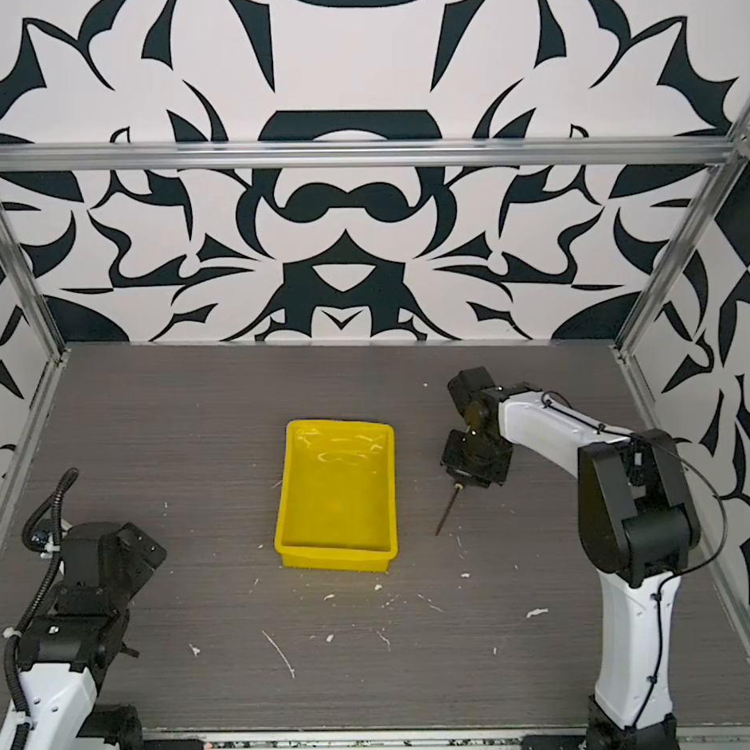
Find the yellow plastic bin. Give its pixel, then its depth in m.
(335, 511), 0.992 m
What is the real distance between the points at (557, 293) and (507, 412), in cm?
54.5
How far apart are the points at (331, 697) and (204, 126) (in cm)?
86.3
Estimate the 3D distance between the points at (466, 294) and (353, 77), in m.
0.467
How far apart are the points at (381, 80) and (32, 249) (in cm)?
68.7
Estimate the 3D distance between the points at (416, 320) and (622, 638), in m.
0.756
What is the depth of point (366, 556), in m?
0.875
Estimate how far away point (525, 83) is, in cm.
88.8
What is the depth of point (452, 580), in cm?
92.2
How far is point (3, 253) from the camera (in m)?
1.079
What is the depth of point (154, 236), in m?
1.088
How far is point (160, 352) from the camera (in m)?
1.266
